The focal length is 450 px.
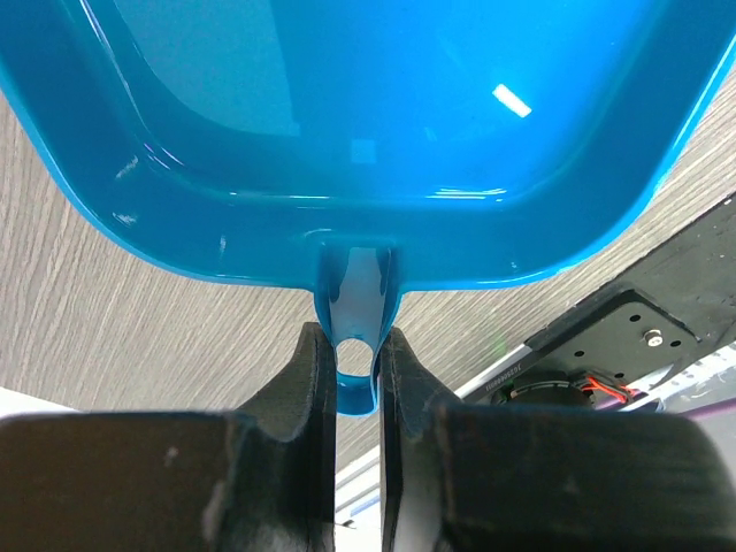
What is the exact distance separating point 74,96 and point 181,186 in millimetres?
30

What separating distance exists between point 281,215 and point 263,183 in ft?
0.034

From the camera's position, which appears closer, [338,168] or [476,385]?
[338,168]

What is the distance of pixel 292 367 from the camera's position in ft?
0.337

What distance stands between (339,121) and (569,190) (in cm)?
5.6

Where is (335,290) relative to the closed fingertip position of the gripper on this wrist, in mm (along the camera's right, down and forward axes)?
(-5, -15, -32)

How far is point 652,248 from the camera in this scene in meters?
0.238

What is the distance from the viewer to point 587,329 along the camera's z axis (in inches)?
10.94

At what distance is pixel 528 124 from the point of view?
0.344ft

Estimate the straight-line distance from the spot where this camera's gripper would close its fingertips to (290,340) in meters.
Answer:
0.154

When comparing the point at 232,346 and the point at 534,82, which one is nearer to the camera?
the point at 534,82

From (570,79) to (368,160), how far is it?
0.049 m

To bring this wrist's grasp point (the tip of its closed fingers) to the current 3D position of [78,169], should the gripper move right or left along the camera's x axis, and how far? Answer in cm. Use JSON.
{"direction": "left", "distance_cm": 5.5}

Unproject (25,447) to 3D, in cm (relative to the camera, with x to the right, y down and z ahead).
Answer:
(-2.5, 1.2, 3.2)

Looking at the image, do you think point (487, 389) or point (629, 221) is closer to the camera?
point (629, 221)

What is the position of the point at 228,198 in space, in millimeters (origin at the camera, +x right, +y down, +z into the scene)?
(-36, -21, 117)

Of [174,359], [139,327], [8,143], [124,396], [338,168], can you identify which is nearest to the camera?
[338,168]

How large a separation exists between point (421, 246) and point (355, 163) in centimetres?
2.7

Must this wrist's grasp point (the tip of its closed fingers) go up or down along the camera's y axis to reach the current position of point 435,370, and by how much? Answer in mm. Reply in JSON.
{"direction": "down", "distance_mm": 46}

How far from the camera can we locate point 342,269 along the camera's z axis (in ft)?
0.373

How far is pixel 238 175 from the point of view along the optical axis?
4.56 inches

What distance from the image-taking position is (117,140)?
0.101 metres

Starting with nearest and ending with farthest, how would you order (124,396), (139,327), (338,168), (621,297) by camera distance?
1. (338,168)
2. (621,297)
3. (139,327)
4. (124,396)

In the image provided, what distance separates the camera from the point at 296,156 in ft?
0.372

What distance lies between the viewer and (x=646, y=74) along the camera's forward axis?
0.279 ft

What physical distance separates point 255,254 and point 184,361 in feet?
0.777

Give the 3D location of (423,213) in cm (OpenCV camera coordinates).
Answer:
(1.4, -1.6, 11.3)
